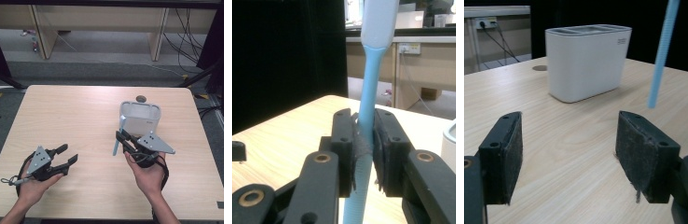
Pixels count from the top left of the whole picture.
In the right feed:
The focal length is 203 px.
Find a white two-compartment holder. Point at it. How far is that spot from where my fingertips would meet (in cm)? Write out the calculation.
Where the fingertips would meet: at (572, 125), depth: about 11.4 cm
White two-compartment holder: at (587, 60), depth: about 32.1 cm
Ahead = object depth - fingertip depth = 32.1 - 11.4 = 20.7 cm
Right of the fingertips: about 4.3 cm
Down from the fingertips: about -9.0 cm
Distance = sqrt(ahead^2 + right^2 + down^2) = sqrt(20.7^2 + 4.3^2 + (-9.0)^2) = 23.0 cm
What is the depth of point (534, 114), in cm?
31.6
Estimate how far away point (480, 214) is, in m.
0.048
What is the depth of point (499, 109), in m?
0.328
